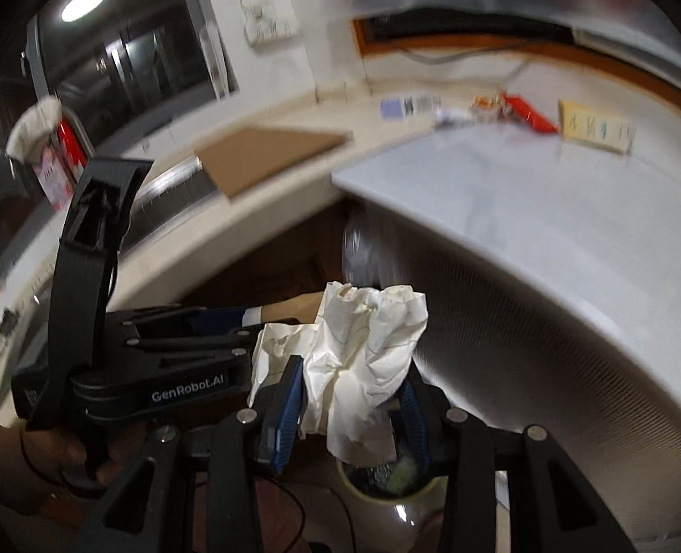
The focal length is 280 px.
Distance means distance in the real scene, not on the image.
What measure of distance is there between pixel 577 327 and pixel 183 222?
35.4 centimetres

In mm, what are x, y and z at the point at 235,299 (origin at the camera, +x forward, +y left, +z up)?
(316, 125, -27)

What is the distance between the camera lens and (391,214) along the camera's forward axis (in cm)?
20.8

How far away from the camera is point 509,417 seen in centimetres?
27.0

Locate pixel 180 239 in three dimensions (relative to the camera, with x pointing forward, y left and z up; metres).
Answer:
(0.244, 0.159, 0.038)

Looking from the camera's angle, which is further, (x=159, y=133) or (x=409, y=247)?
(x=159, y=133)

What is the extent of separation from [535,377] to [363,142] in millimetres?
317

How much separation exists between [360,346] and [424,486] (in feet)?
1.851

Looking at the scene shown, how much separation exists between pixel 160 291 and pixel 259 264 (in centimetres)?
11.8

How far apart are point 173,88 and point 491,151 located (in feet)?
2.743

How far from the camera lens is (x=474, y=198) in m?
0.183

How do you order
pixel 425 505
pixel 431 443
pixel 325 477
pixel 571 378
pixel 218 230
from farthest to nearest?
1. pixel 325 477
2. pixel 425 505
3. pixel 218 230
4. pixel 571 378
5. pixel 431 443

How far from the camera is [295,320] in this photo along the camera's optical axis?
0.187 m

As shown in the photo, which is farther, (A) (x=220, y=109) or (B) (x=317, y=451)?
(B) (x=317, y=451)

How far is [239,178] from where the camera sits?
0.979ft

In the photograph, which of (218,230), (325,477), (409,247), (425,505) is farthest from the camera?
(325,477)

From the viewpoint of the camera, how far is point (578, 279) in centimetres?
11.2

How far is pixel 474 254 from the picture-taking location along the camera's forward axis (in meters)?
0.152

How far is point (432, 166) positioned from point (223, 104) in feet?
2.179

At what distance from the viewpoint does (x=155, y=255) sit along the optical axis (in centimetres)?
23.9

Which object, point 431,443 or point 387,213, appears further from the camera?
point 387,213

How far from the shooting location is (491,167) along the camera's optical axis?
8.46 inches

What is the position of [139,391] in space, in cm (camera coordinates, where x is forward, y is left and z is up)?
(7.9, 7.8, -4.3)
